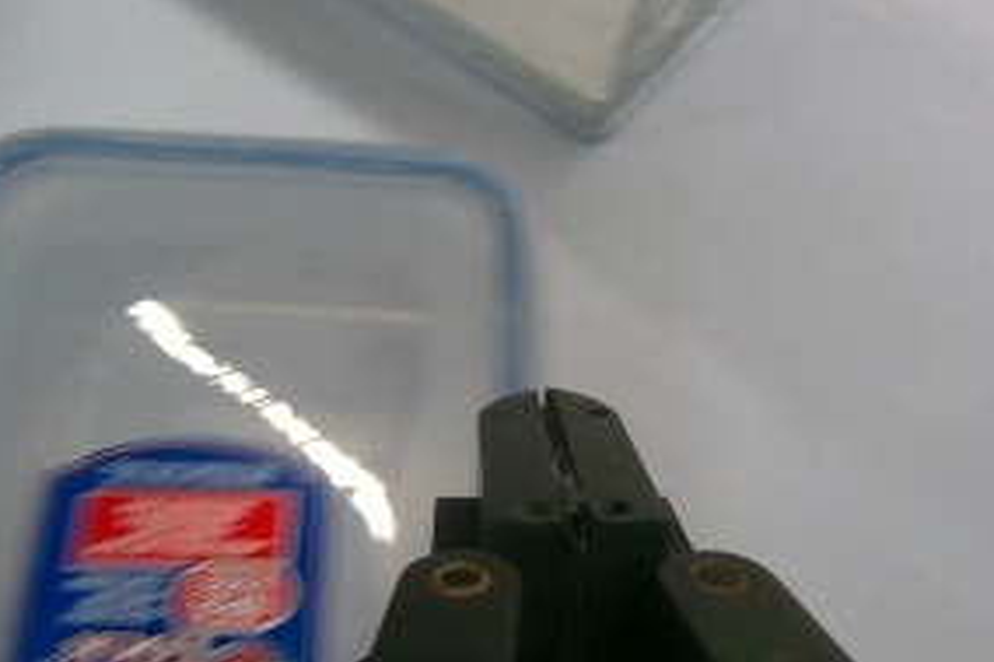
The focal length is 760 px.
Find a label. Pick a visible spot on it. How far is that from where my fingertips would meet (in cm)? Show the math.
Where the fingertips would meet: pixel (538, 456), depth ≈ 11.2 cm
Label: pixel (176, 544), depth ≈ 19.7 cm
Ahead = object depth − fingertip depth = 19.7 − 11.2 = 8.5 cm
Right of the fingertips ≈ -8.7 cm
Down from the fingertips ≈ 2.8 cm
Distance = √(ahead² + right² + down²) = √(8.5² + (-8.7)² + 2.8²) = 12.5 cm
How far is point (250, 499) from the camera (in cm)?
20.5
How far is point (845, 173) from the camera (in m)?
0.27
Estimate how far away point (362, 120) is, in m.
0.26
